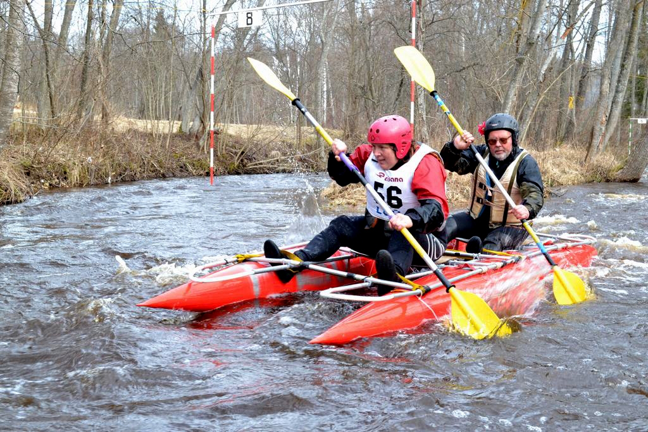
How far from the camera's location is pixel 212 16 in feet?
49.8

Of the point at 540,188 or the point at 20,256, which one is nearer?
the point at 540,188

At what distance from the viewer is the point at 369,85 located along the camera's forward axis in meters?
17.9

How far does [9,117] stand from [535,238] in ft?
23.4

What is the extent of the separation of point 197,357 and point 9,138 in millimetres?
9505

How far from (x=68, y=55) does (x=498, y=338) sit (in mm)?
12510

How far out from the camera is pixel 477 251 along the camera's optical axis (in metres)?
5.27

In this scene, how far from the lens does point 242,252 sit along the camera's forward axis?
6.95 metres

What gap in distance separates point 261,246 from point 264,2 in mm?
12608

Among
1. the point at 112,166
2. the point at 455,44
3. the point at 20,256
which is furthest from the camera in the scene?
the point at 455,44

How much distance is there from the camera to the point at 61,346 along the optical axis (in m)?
3.82

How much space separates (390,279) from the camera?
13.9 ft

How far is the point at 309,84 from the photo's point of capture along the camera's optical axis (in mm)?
18250

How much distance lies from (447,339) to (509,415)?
3.30 feet

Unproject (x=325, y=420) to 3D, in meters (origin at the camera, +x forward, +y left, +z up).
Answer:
(2.98, -0.01, -0.94)

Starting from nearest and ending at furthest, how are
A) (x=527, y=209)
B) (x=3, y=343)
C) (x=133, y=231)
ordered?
(x=3, y=343) < (x=527, y=209) < (x=133, y=231)

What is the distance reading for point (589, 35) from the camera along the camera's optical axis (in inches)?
873

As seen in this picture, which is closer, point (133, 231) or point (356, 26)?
point (133, 231)

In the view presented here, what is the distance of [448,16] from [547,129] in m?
7.09

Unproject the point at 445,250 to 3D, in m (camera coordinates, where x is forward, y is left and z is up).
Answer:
(5.23, -0.98, -0.28)

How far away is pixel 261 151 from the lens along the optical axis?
57.5 ft

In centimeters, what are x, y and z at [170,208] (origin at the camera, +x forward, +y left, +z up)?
(1017, 241, 12)

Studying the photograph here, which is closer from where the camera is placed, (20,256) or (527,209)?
(527,209)
